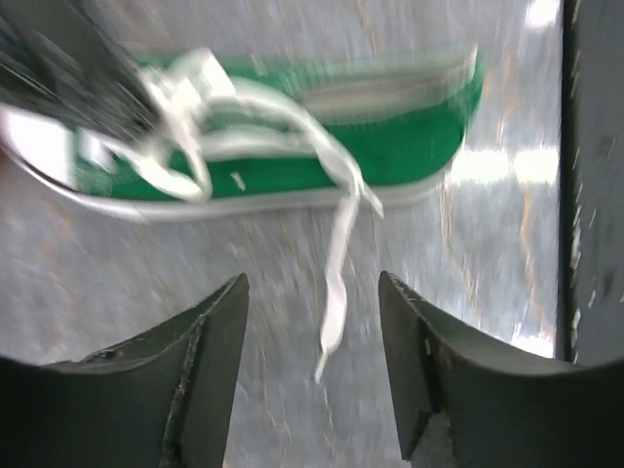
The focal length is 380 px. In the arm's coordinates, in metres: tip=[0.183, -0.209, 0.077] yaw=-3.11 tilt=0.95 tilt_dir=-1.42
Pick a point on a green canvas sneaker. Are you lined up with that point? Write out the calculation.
Green canvas sneaker: at (260, 134)
Spot straight below the gripper: (336, 275)
Gap right in the picture ≈ -0.028 m
Gap up in the picture ≈ 0.066 m
Picture right, in the arm's axes = (cos(yaw), sin(yaw)) = (cos(-3.11), sin(-3.11)) = (-1.000, -0.032)
Picture up, in the arm's axes = (-sin(yaw), cos(yaw)) = (0.032, -1.000)
Move = gap right × picture right + gap up × picture up = -0.028 × (-1.000, -0.032) + 0.066 × (0.032, -1.000) = (0.030, -0.065) m
Goal = tip + move = (0.183, -0.209) + (0.030, -0.065) = (0.213, -0.274) m
Length of the move = √(0.030² + (-0.065)²) = 0.072 m
Lined up (within 0.02 m)? 0.072 ≥ 0.02, so no
